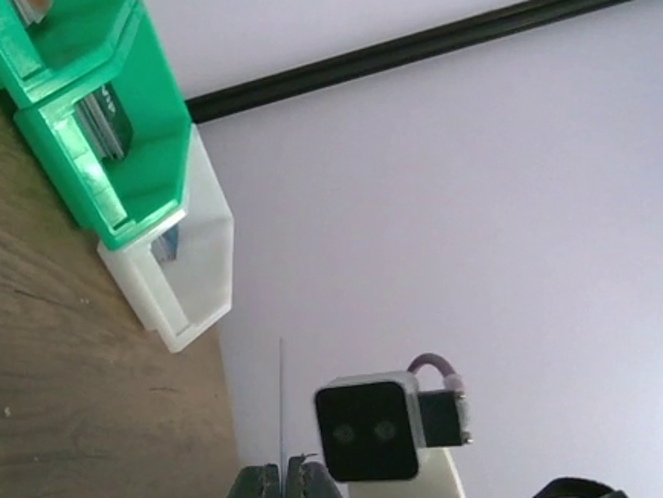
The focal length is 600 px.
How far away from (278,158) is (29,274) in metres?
0.55

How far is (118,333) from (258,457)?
0.36 meters

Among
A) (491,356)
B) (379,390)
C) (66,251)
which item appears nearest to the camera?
(379,390)

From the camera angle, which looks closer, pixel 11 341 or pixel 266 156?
pixel 11 341

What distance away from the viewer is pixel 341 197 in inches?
33.70

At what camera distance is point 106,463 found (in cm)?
40.3

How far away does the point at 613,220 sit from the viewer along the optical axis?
80.0 centimetres

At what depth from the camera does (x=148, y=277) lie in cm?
47.2

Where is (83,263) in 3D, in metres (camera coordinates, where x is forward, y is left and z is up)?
(0.449, 0.192, -0.011)

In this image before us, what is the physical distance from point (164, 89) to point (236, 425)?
1.458 ft

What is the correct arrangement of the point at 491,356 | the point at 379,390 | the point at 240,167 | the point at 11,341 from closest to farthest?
the point at 379,390 → the point at 11,341 → the point at 491,356 → the point at 240,167

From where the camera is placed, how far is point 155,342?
0.55 m

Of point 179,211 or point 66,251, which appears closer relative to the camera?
point 66,251

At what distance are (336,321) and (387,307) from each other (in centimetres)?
6.9

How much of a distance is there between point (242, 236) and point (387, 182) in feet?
0.72

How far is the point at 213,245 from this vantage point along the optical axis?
61.3 centimetres

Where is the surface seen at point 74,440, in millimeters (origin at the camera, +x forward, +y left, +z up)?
(371, 168, -125)

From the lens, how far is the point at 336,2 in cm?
78.3

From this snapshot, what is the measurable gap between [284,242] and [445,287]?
22.8cm

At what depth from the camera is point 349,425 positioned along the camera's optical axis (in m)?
0.25

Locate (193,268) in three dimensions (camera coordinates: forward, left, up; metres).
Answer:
(0.588, 0.138, -0.019)

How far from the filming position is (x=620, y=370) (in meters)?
0.74

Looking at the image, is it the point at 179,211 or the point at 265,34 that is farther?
the point at 265,34
